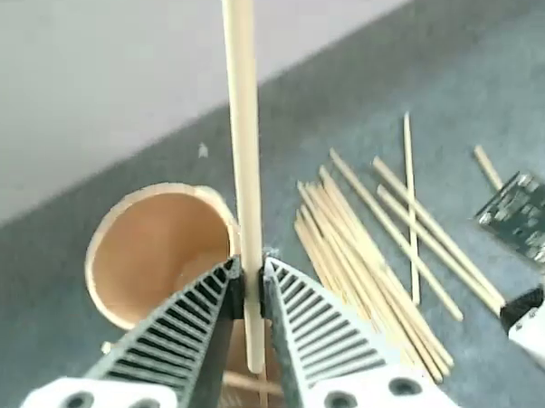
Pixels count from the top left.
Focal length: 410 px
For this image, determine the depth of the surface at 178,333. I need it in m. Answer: approximately 0.094 meters
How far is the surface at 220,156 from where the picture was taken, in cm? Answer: approximately 43.6 centimeters
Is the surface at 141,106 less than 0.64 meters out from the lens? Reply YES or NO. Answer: YES
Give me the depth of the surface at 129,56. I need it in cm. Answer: approximately 38.3 centimeters
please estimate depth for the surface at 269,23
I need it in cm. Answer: approximately 42.3 centimeters
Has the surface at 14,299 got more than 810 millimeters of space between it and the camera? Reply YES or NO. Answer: NO
